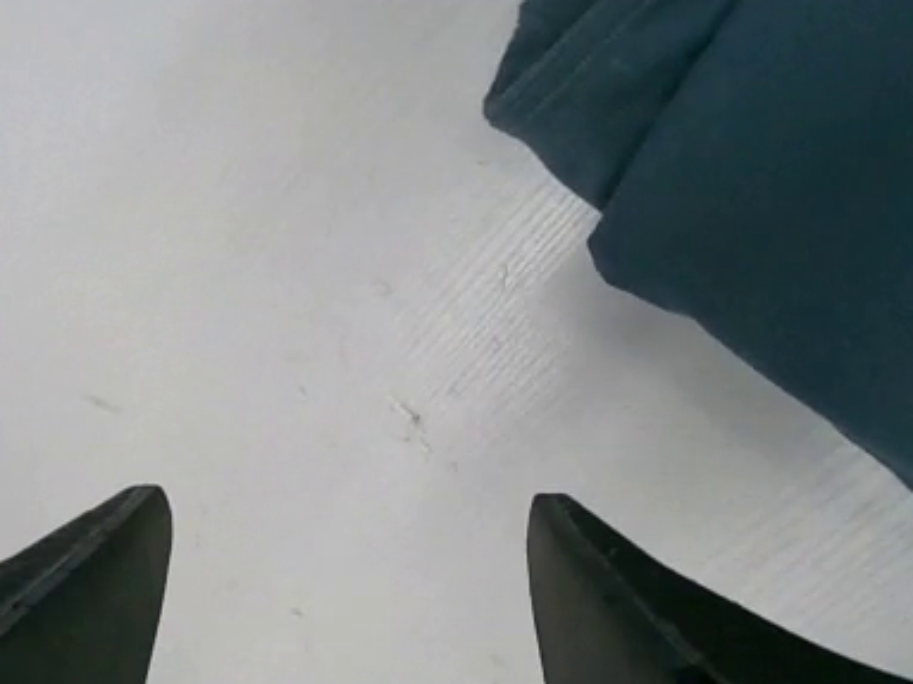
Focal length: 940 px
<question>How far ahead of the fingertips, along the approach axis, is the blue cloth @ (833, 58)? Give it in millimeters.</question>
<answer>160 mm</answer>
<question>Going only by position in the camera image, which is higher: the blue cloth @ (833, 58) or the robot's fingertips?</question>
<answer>the blue cloth @ (833, 58)</answer>
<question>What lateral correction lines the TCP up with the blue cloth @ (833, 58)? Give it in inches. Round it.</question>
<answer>5 in right</answer>
